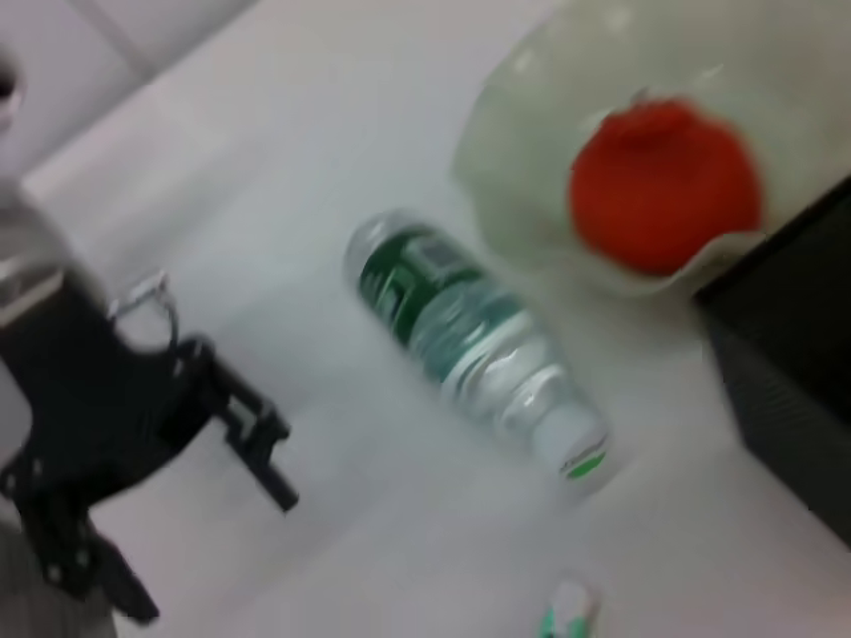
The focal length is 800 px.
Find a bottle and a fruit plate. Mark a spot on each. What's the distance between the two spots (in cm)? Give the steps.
Bottle: at (471, 335), depth ~ 35.7 cm
Fruit plate: at (761, 65), depth ~ 44.1 cm
Difference across the image ~ 21.6 cm
Depth difference = 44.1 - 35.7 = 8.4 cm
Distance = sqrt(difference across the image**2 + depth difference**2) = sqrt(21.6**2 + 8.4**2) = 23.2 cm
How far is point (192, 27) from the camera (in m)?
0.771
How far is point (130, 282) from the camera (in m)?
0.587
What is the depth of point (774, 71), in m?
0.435
